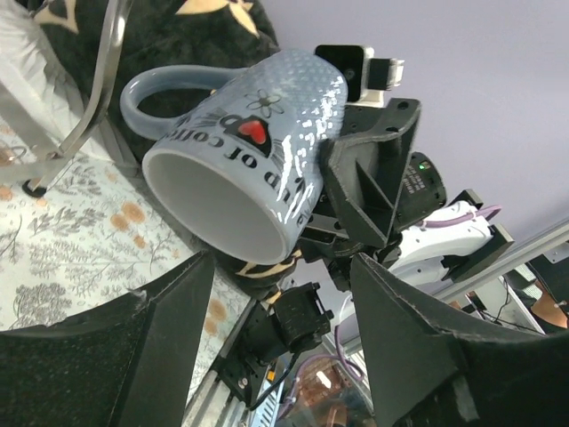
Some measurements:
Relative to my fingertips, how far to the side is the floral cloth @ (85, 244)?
0.244 metres to the left
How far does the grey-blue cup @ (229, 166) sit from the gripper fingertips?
0.053 metres
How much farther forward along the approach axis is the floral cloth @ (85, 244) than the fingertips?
0.166 metres
